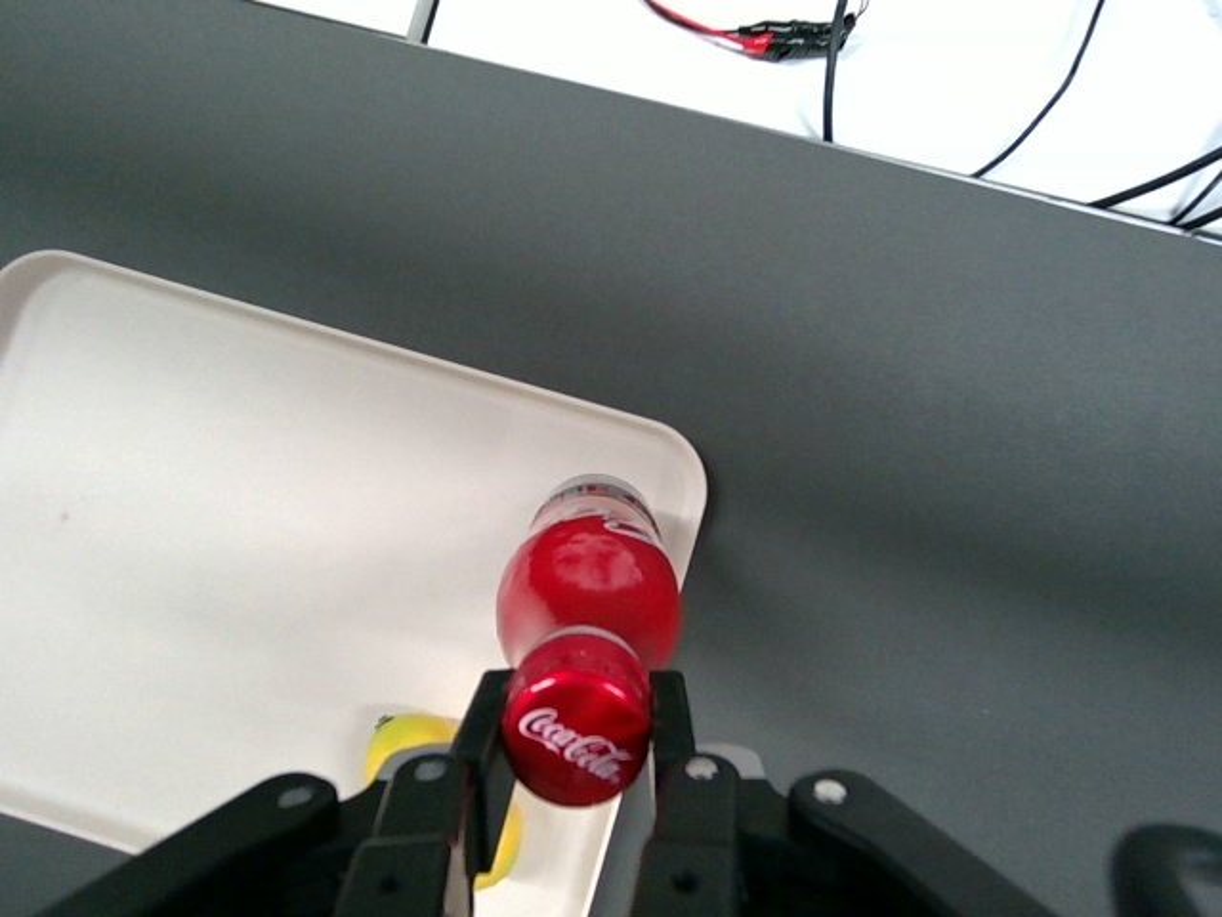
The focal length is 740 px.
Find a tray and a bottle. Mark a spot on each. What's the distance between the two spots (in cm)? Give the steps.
Tray: pixel (264, 511), depth ~ 36.9 cm
Bottle: pixel (587, 597), depth ~ 16.4 cm
Difference across the image ~ 17.2 cm
Depth difference = 36.9 - 16.4 = 20.5 cm
Distance = sqrt(difference across the image**2 + depth difference**2) = sqrt(17.2**2 + 20.5**2) = 26.8 cm
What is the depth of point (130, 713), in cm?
36.1
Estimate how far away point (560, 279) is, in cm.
37.6
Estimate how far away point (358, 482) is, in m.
0.370
